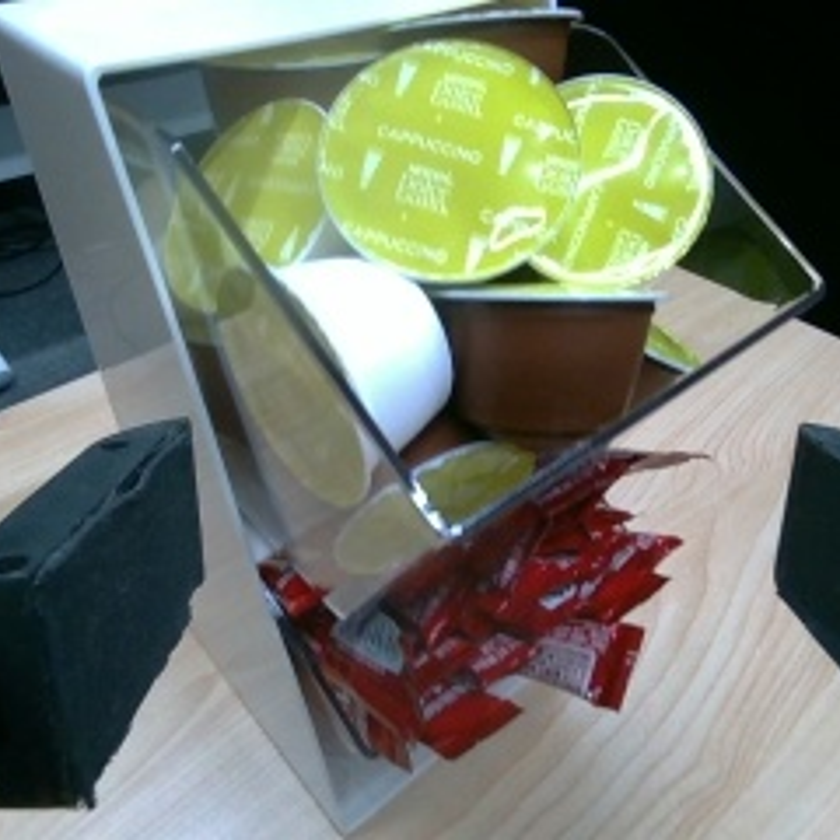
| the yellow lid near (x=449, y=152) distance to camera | 153 millimeters |
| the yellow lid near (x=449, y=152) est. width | 52 millimeters |
